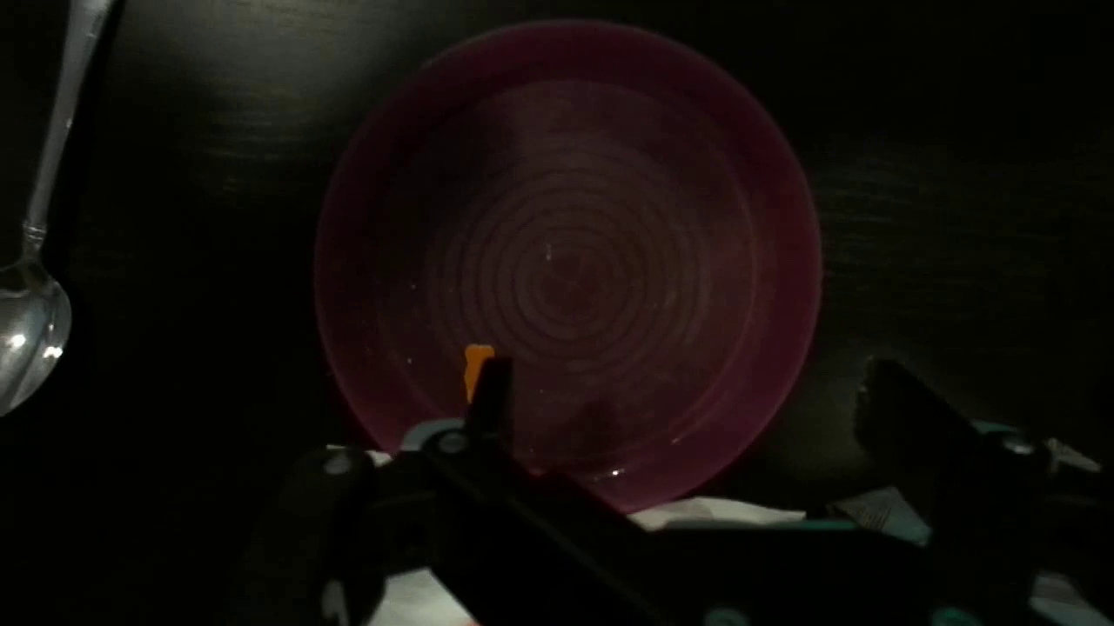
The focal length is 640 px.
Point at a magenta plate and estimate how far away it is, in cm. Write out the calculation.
Location: (565, 157)
Opposite edges: (326, 194), (816, 315)
Apparent size = √((816 − 326)² + (315 − 194)²) = 505 px
Real size ≈ 19.6 cm
Depth = focal length × real size / apparent size = 640 × 19.6 / 505 = 24.8 cm
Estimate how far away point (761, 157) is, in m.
0.247
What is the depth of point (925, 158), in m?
0.257
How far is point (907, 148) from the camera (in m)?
0.256
